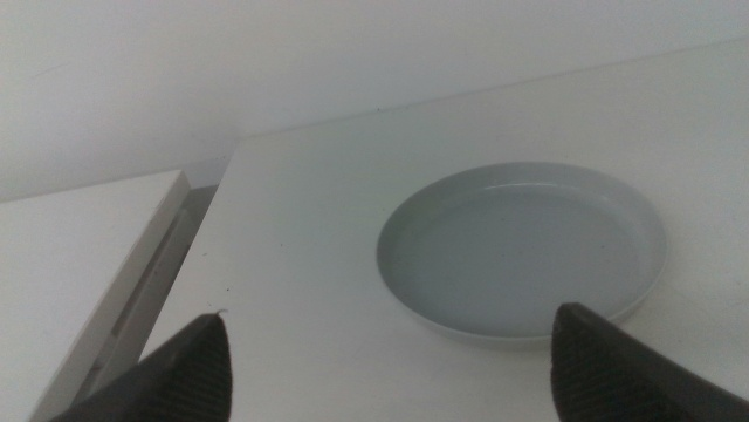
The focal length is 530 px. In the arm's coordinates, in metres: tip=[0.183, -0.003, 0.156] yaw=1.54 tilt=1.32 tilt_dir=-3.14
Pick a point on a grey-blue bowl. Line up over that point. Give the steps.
Grey-blue bowl: at (523, 251)
Where the gripper would land: below the picture
Offset right in the picture: about 0.076 m
Offset up in the picture: about 0.202 m
Picture right, in the arm's axes = (cos(yaw), sin(yaw)) = (cos(1.54), sin(1.54)) = (0.031, 1.000)
Picture up, in the arm's axes = (-sin(yaw), cos(yaw)) = (-1.000, 0.031)
Move = offset right * picture right + offset up * picture up = 0.076 * (0.031, 1.000) + 0.202 * (-1.000, 0.031) = (-0.200, 0.082) m
New position = tip + move = (0.183, -0.003) + (-0.200, 0.082) = (-0.017, 0.079) m
Distance to move = sqrt((-0.200)^2 + 0.082^2) = 0.216 m
Lined up to begin with (within 0.02 m)? 0.216 >= 0.02, so no
